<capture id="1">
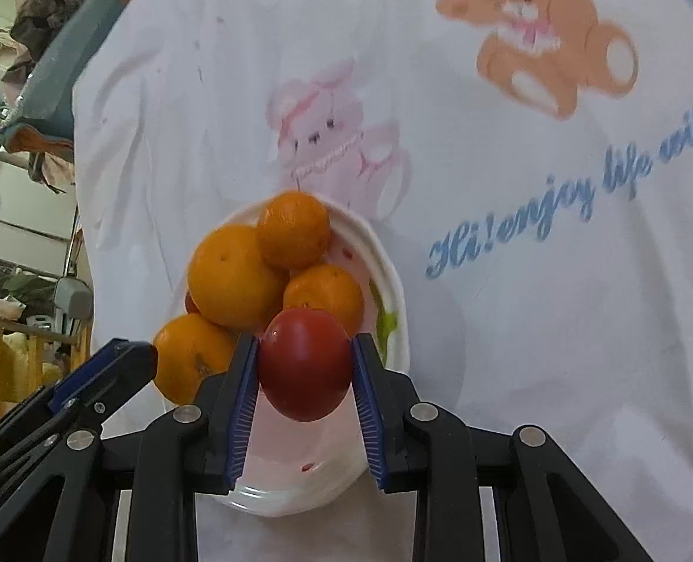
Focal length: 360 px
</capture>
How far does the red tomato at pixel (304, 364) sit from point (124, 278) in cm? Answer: 29 centimetres
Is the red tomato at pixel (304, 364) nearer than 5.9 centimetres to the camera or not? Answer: No
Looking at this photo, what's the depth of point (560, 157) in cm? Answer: 14 centimetres
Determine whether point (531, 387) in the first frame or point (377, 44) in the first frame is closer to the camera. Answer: Point (531, 387) in the first frame
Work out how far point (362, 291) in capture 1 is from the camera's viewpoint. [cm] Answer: 19 centimetres
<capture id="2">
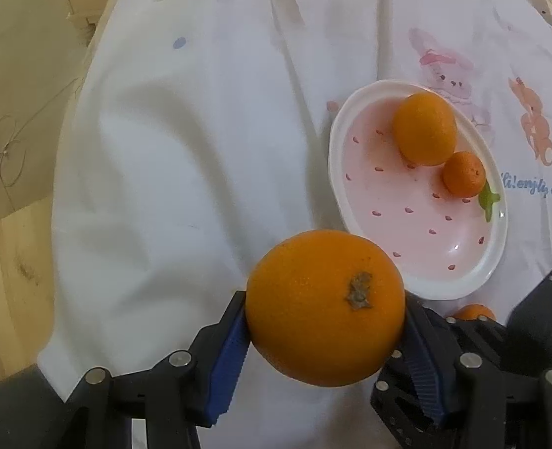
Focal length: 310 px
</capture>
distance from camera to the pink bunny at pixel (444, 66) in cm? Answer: 28 centimetres
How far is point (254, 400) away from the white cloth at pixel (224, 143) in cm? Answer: 17 centimetres
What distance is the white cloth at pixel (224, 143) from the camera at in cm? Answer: 19 centimetres
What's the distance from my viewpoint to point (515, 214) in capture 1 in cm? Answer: 15 centimetres
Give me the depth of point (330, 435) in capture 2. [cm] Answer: 17 centimetres
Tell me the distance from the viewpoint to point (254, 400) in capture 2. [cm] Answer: 17 centimetres
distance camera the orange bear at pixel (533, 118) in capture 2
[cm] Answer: 30 centimetres
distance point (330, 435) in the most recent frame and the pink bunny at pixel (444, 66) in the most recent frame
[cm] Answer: 38 centimetres
